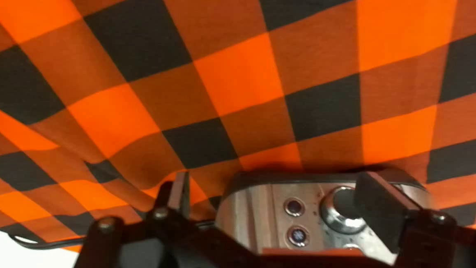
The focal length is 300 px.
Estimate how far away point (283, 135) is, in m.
0.191
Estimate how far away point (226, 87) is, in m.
0.168
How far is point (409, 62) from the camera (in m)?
0.153
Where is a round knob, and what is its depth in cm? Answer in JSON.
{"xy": [340, 216], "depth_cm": 18.3}
